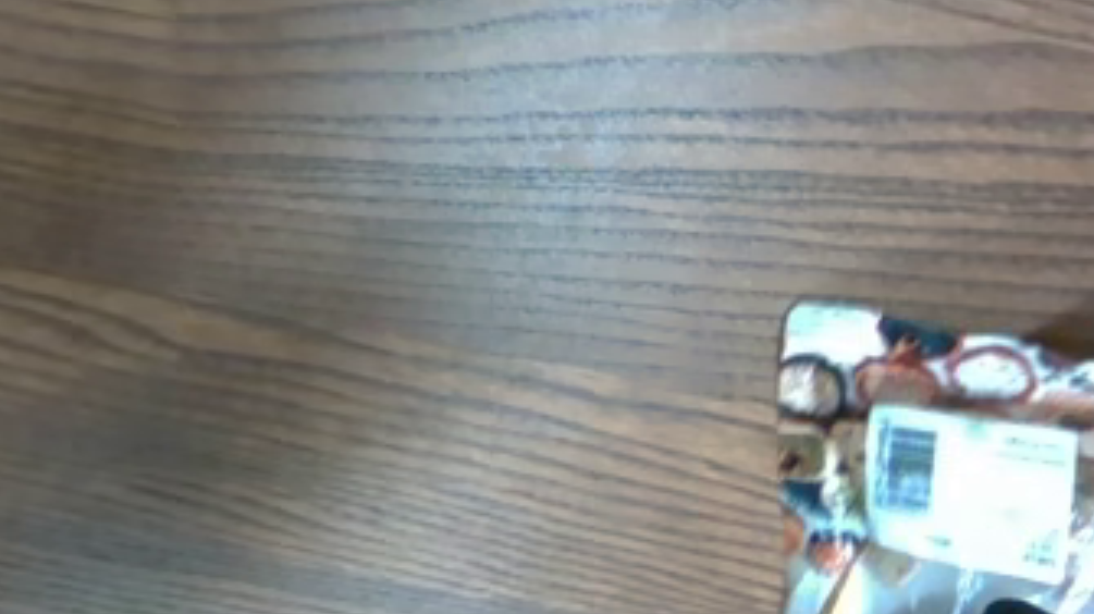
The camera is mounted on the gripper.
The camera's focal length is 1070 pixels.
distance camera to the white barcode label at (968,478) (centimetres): 31.0
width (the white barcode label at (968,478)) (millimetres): 59
